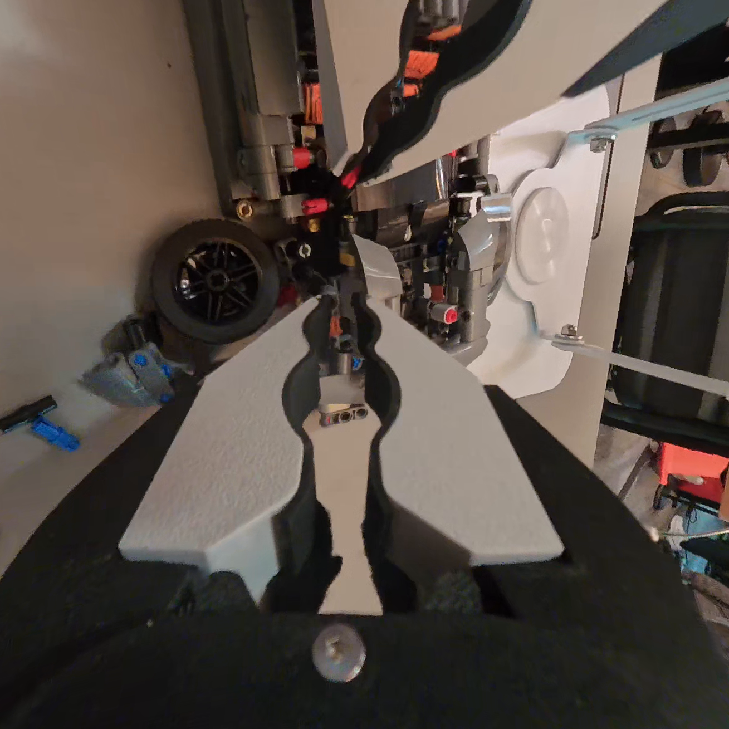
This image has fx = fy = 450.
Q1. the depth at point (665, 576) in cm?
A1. 6.5 cm or so.

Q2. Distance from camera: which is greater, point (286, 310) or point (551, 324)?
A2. The farther one is point (551, 324).

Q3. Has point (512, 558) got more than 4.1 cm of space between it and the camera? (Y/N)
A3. Y

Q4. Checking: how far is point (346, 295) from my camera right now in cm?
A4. Close to 16.1 cm.

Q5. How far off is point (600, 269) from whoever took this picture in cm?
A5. I'd estimate 38.6 cm.

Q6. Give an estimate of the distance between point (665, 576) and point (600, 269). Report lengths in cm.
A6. Around 37.4 cm.

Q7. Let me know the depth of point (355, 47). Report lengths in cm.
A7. The camera is 9.5 cm from point (355, 47).

